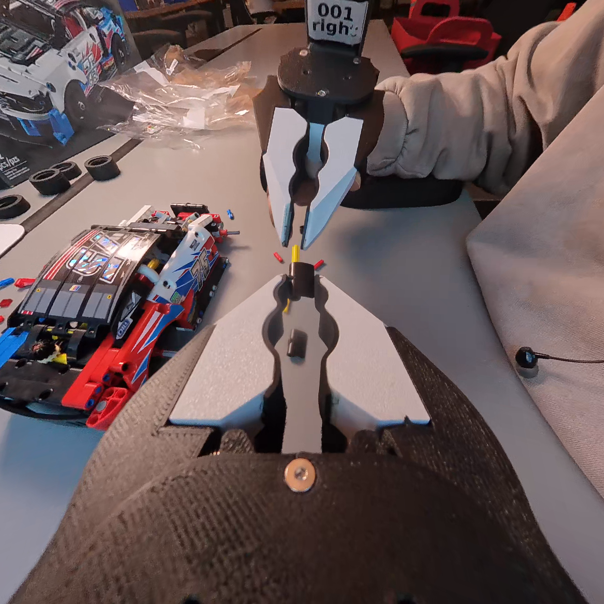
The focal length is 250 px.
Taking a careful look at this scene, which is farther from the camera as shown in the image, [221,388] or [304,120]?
[304,120]

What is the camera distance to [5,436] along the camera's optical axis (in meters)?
0.184

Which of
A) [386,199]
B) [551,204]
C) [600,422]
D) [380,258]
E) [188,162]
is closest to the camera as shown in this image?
[600,422]

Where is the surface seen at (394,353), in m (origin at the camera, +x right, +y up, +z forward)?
(0.031, -0.017, 0.084)

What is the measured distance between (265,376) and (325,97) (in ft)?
0.654

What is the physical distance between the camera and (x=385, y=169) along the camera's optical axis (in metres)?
0.313

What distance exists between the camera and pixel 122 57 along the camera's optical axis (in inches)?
20.24

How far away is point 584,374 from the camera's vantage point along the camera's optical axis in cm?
16.2

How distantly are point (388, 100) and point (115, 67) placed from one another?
1.916 ft

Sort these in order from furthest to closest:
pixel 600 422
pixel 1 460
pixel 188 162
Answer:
1. pixel 188 162
2. pixel 1 460
3. pixel 600 422

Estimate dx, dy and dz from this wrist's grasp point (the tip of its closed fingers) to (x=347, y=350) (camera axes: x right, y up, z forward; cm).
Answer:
(1.5, -3.1, -6.8)

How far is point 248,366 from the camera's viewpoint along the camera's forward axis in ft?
0.257

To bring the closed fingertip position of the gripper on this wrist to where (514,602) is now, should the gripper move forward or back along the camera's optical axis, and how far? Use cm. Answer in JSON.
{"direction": "back", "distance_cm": 11.6}

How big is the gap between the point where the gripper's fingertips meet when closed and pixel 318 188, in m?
0.064

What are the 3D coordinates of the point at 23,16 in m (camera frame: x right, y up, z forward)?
(-0.418, 0.429, 0.381)

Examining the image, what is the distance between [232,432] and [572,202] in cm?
28.0

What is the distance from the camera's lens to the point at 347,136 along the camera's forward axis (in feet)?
0.578

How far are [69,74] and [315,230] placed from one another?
0.613 metres

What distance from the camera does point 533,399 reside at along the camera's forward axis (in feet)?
0.590

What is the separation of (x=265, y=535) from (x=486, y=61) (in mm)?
1262

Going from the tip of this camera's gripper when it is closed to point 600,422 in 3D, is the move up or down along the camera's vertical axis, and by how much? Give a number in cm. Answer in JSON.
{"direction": "down", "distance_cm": 8.6}

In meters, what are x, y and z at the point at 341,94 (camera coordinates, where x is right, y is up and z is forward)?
(0.028, 0.147, 0.180)

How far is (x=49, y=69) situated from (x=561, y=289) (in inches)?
29.62

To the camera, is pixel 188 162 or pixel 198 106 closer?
pixel 188 162

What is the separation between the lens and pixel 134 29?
2195mm

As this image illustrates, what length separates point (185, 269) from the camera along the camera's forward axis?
0.741ft

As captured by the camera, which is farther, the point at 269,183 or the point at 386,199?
the point at 386,199
